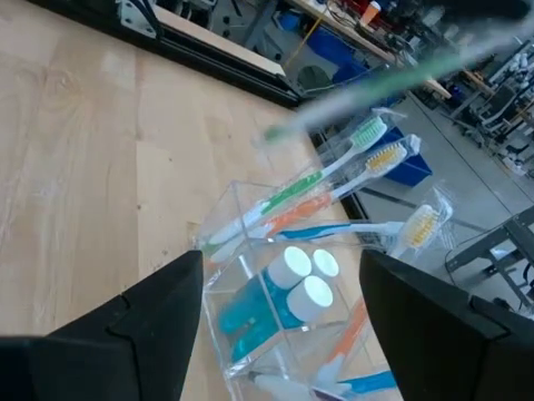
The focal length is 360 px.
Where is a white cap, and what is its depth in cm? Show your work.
Location: (309, 299)
Opposite edges: (293, 313), (326, 283)
Apparent size = √((326 − 293)² + (313 − 283)²) = 45 px
Real size ≈ 2.9 cm
Depth = focal length × real size ÷ apparent size = 360 × 2.9 ÷ 45 = 23.2 cm
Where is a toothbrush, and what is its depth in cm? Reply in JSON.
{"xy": [369, 133], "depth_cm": 26.7}
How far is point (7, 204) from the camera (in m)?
0.260
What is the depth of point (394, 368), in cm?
8.7
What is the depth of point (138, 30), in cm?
49.9
